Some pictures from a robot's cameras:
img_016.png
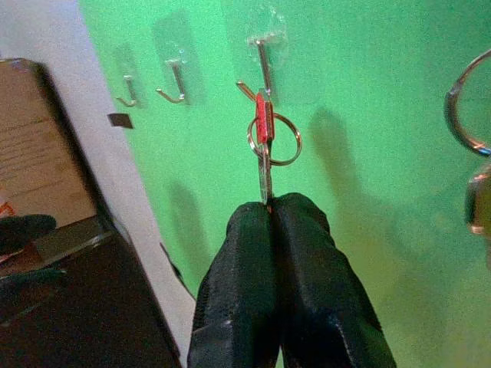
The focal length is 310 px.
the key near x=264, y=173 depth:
10.8 centimeters
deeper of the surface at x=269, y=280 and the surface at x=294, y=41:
the surface at x=294, y=41
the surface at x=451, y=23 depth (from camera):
8.4 centimeters
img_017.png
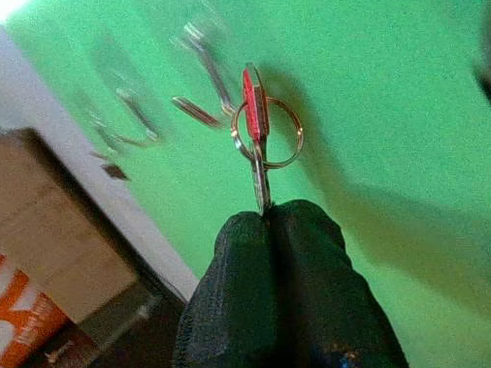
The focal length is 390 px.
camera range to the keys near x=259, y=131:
9.9 centimeters
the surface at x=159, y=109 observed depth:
17.0 centimeters
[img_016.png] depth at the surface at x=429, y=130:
10.0 centimeters
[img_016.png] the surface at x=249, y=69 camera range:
15.8 centimeters
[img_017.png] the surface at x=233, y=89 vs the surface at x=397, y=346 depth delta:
5.0 centimeters
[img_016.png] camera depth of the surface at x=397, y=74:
10.2 centimeters
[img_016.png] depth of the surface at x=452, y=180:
9.9 centimeters
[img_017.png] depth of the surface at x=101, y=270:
81.5 centimeters
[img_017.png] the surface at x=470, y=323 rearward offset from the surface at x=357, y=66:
2.5 centimeters
